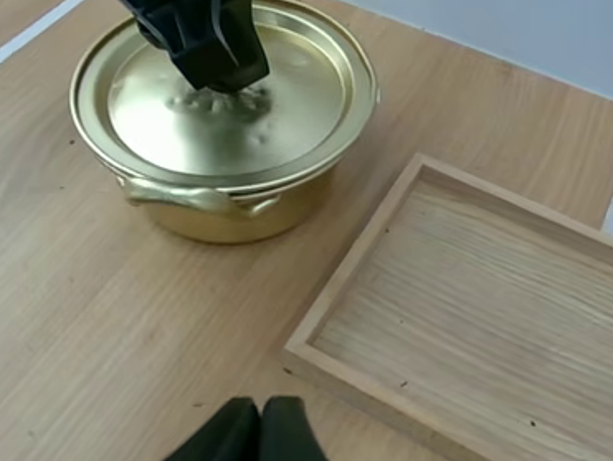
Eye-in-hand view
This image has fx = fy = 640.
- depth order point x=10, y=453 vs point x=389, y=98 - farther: Point x=389, y=98.
